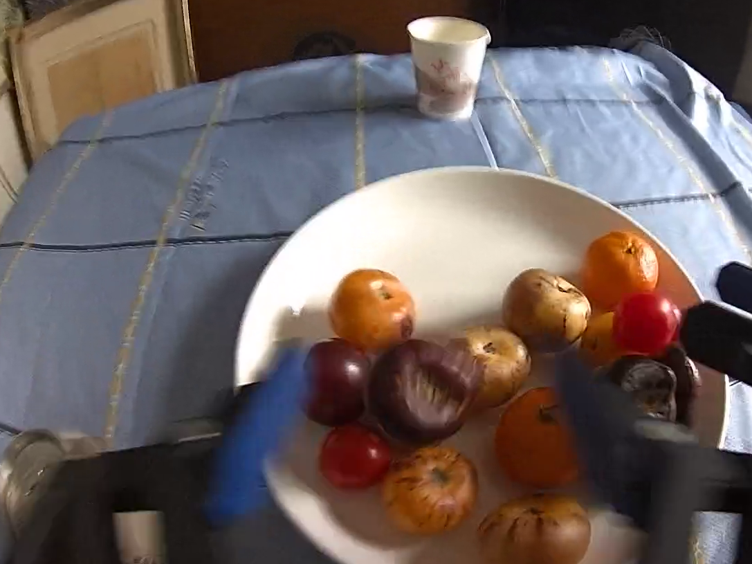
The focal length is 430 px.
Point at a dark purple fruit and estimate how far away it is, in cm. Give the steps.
Position in the image: (423, 387)
Edge pixels: (368, 383), (471, 402)
Apparent size = √((471 - 368)² + (402 - 383)²) = 105 px
Physical size ≈ 4.1 cm
Distance from the camera = focal length · physical size / apparent size = 430 · 4.1 / 105 = 16.8 cm
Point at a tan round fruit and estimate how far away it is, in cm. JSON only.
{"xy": [546, 309], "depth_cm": 19.9}
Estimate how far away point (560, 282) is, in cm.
21.6
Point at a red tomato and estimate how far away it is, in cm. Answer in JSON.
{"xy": [354, 459], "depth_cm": 15.6}
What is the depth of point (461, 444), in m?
0.184
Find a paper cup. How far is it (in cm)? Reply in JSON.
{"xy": [446, 47], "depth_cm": 33.4}
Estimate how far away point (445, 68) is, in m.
0.350
